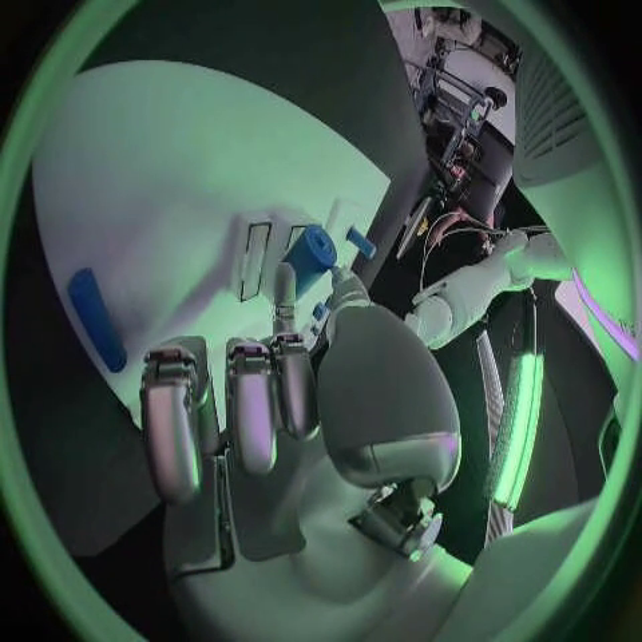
Operator: I need to know which of the surface at (186, 240) and the surface at (198, 331) is farther from the camera.
Robot: the surface at (198, 331)
Operator: How long would a straight line from the surface at (455, 289) to the surface at (229, 217) be?
Robot: roughly 44.3 centimeters
Operator: In this picture, how far from the camera is the surface at (229, 217)?
Robot: roughly 10.0 centimeters
Operator: What's the straight distance from the surface at (277, 190) over to the surface at (186, 240)?
Robot: roughly 6.9 centimeters
Operator: Measure how far the surface at (198, 331) and the surface at (272, 233) are from each other.
Robot: roughly 8.6 centimeters
Operator: What distance is the surface at (455, 289) from the camera at?
Robot: roughly 34.1 centimeters
Operator: Give the depth of the surface at (272, 233) relative to the camera.
Robot: roughly 12.2 centimeters
Operator: i need the depth for the surface at (189, 159)
Robot: roughly 6.2 centimeters
